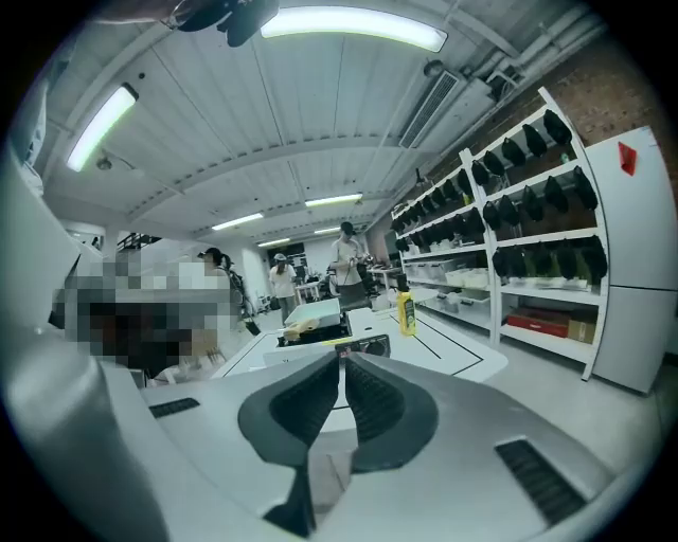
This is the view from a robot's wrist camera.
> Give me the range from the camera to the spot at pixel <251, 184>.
274.7cm
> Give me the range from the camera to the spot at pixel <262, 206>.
387.2cm
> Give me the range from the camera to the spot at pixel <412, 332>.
50.9cm
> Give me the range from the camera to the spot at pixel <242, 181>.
254.4cm
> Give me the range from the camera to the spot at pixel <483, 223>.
124.4cm
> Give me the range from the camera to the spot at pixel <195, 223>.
338.8cm
